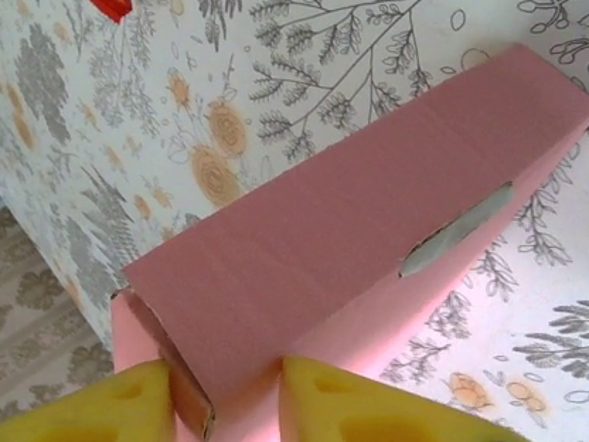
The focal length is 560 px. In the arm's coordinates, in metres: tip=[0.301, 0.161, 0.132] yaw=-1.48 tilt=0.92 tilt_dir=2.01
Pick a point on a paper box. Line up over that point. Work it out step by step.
Paper box: at (330, 262)
Going straight down, the gripper lands at: (230, 387)
Offset right in the picture ≈ -0.002 m
Offset up in the picture ≈ 0.011 m
Picture right, in the arm's axes = (cos(yaw), sin(yaw)) = (cos(-1.48), sin(-1.48)) = (0.091, -0.996)
Picture up, in the arm's axes = (-sin(yaw), cos(yaw)) = (0.996, 0.091)
Move = offset right × picture right + offset up × picture up = -0.002 × (0.091, -0.996) + 0.011 × (0.996, 0.091) = (0.011, 0.003) m
New position = tip + move = (0.301, 0.161) + (0.011, 0.003) = (0.312, 0.164) m
Distance to move = √(0.011² + 0.003²) = 0.011 m
Lined up to begin with (within 0.02 m)? 0.011 < 0.02, so yes
